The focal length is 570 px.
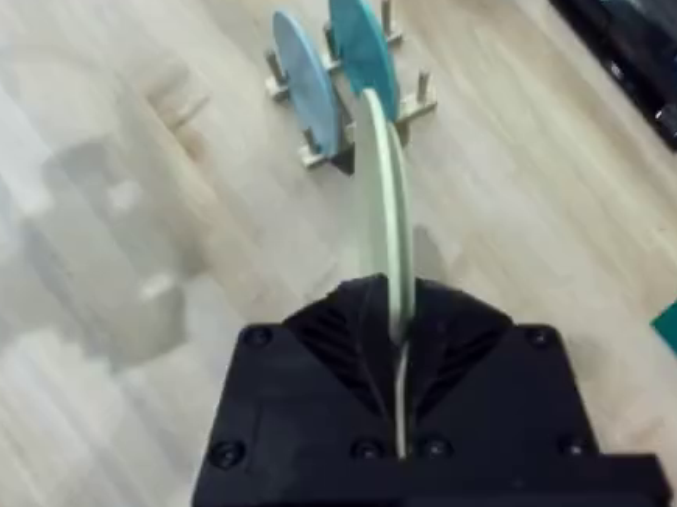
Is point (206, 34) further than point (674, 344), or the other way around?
point (206, 34)

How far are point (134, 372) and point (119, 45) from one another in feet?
0.945

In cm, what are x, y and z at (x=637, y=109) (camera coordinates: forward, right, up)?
(48.4, 26.6, 12.9)

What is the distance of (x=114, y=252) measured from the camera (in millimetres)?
505

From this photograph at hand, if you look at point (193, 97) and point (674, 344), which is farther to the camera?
point (193, 97)

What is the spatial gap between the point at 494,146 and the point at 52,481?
46.0 cm

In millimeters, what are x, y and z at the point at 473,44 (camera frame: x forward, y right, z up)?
(503, 122, 189)

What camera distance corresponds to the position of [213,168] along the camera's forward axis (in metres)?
0.507

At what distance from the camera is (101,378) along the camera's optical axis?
1.614ft

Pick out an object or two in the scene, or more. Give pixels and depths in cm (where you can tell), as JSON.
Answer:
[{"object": "pale yellow-green plate", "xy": [386, 198]}, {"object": "dish rack", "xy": [350, 136]}, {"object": "table", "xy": [75, 291], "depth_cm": 50.3}]

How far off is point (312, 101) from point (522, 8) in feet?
0.730

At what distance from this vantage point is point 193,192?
1.659 ft

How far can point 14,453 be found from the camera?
0.489m

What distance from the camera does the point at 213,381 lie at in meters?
0.484

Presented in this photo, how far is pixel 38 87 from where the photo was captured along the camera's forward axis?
0.529 meters

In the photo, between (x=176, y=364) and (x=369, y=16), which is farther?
(x=176, y=364)

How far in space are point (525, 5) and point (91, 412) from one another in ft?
1.691

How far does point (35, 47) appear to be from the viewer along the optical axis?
0.534 metres
